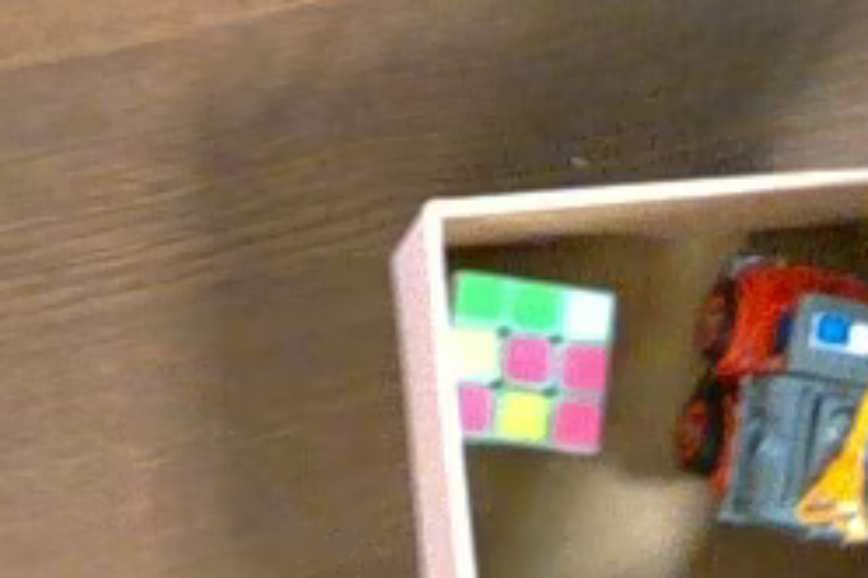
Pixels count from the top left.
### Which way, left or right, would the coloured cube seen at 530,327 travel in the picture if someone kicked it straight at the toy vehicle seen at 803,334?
Right.

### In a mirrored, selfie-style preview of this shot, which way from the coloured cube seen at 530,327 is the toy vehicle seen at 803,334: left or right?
Left.

